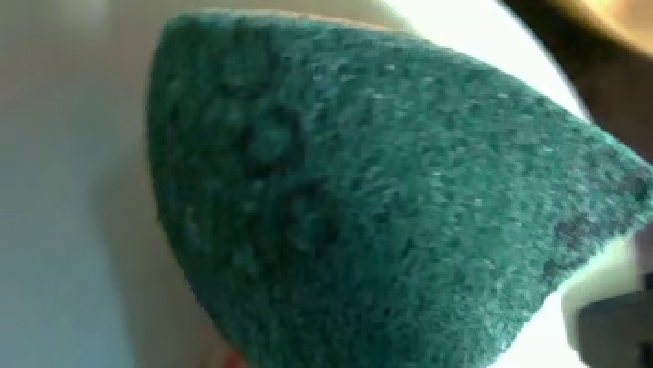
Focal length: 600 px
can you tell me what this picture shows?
a close-up of a dark green, fuzzy piece of material, maybe a scouring pad or cloth, in front of a blurry pale background.

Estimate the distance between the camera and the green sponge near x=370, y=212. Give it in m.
0.072 m

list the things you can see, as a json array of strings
["dark green fuzzy pad or cloth", "pale blurry surface", "bright white curved object", "dark grey object at the right edge", "small red thing at the bottom"]

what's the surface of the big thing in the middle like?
rough and fuzzy, with dark ring-like marks

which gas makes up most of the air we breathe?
nitrogen

